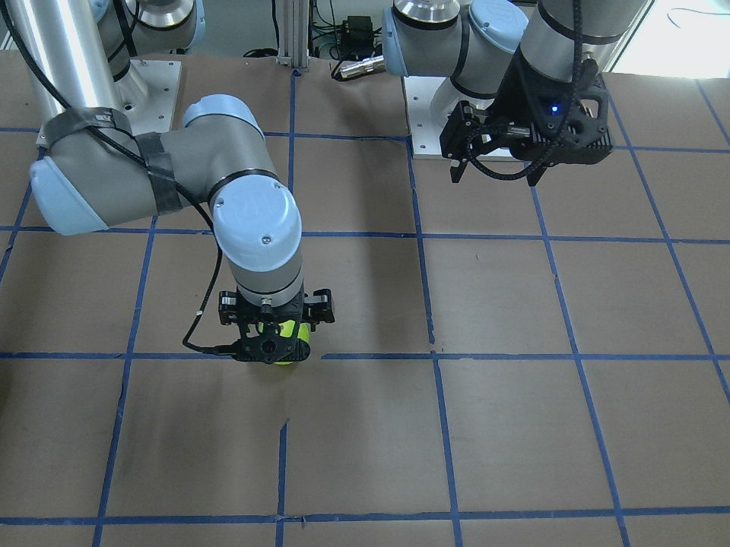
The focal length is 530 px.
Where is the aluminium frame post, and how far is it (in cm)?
(294, 14), 108.7 cm
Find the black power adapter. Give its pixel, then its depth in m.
(360, 27), 2.218 m
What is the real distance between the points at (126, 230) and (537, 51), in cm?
74.6
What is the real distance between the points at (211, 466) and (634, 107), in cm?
115.2
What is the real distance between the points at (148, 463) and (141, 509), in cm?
6.2
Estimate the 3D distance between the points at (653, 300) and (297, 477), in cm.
69.1
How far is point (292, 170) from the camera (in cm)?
103.8
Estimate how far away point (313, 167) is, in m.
1.048
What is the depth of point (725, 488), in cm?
78.3
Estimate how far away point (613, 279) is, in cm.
95.4
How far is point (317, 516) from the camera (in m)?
0.737
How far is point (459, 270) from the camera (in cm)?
94.6
